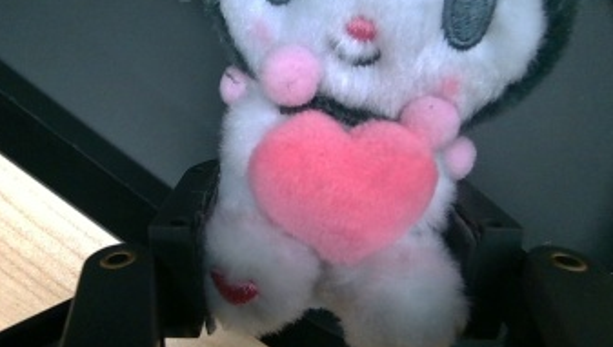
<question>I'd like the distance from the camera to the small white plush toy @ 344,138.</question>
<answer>approx. 7.1 centimetres</answer>
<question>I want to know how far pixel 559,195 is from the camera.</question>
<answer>approx. 13.1 centimetres</answer>
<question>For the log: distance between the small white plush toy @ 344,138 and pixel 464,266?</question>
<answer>approx. 3.4 centimetres</answer>
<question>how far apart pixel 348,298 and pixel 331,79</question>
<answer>approx. 4.1 centimetres</answer>
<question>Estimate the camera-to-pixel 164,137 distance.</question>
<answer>approx. 12.1 centimetres</answer>
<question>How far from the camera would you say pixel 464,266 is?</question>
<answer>approx. 7.7 centimetres</answer>
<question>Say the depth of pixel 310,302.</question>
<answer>approx. 7.8 centimetres</answer>
